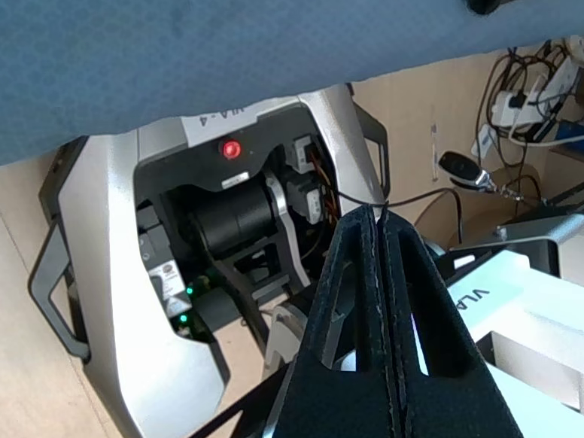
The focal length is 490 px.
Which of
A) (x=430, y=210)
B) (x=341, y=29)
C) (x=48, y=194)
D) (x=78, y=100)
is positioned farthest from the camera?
(x=430, y=210)

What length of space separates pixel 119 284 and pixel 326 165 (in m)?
0.359

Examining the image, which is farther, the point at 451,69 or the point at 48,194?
the point at 451,69

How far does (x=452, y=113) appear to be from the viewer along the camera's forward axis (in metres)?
1.211

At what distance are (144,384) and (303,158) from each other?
0.428 metres

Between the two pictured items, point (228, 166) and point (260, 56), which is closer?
point (260, 56)

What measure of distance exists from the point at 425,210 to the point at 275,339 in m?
0.888

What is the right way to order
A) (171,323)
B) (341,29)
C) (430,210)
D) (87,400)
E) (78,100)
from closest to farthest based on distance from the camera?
(78,100) < (341,29) < (171,323) < (87,400) < (430,210)

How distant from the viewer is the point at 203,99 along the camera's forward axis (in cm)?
31.5

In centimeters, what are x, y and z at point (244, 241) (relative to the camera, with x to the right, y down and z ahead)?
(-7.1, 3.7, 79.5)

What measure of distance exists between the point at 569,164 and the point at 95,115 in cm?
154.9

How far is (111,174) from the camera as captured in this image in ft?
1.946

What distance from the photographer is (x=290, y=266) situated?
2.659 ft

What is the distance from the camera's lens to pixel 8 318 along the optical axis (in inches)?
33.62

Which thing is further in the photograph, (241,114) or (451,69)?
(451,69)

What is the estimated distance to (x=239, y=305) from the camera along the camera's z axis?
2.601ft

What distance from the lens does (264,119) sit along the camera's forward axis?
69.7 centimetres

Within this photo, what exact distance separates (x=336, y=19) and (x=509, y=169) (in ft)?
4.269

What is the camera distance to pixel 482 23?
387 mm

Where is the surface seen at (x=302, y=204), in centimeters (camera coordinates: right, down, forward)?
(2.2, -2.5, 88.1)

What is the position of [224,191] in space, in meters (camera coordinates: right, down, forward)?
(-0.097, -0.040, 0.749)

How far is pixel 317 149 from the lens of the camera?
80.4cm

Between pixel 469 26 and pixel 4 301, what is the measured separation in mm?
811
